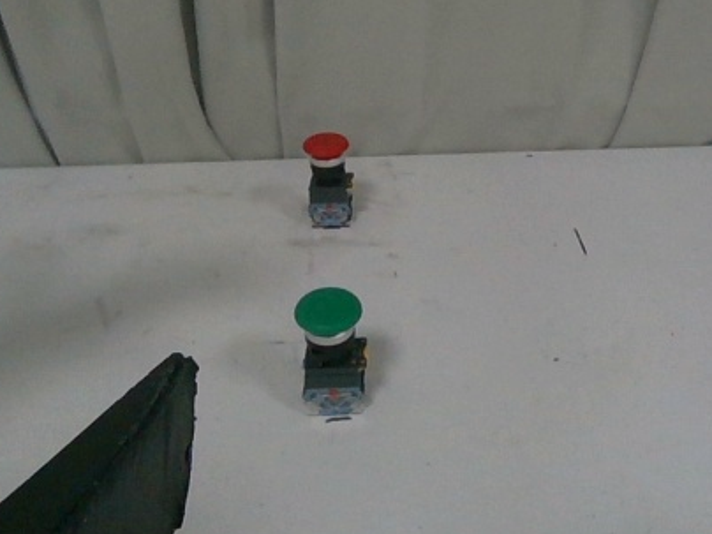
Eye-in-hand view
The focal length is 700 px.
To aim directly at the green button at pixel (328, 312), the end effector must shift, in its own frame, down.
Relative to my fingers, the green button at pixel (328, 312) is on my left.
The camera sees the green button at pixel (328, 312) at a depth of 40.0 centimeters.
